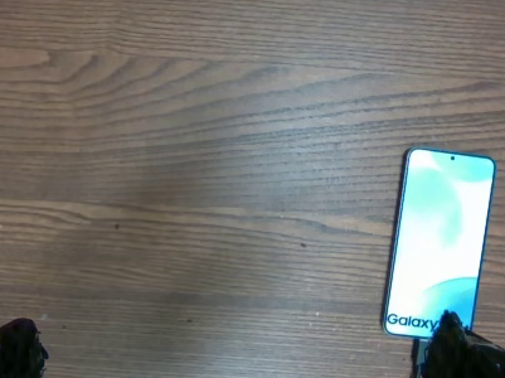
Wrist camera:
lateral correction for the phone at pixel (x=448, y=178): right: 17.3 cm
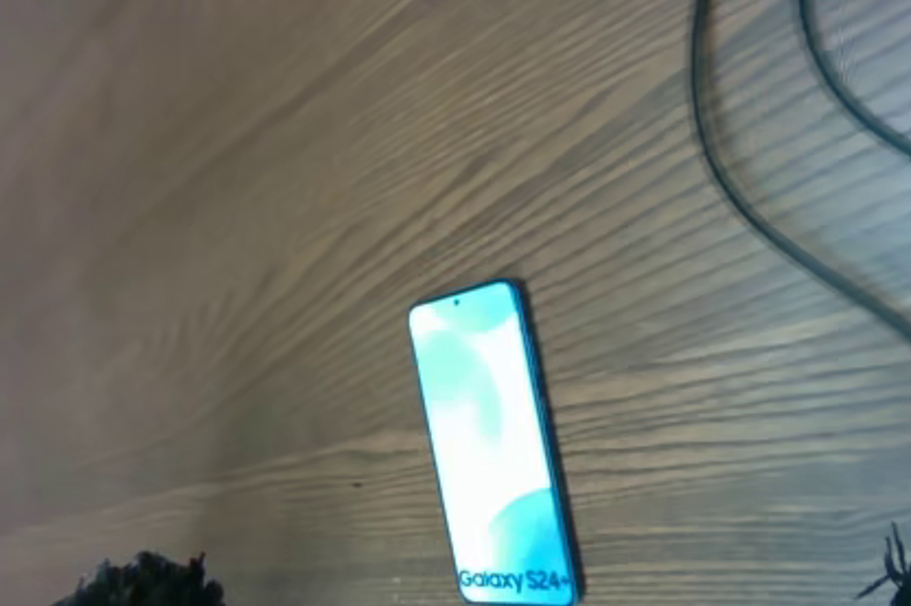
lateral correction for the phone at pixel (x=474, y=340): left: 4.0 cm
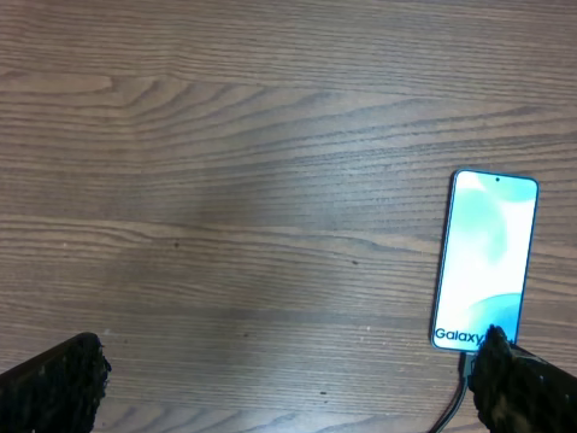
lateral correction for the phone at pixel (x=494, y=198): right: 17.3 cm
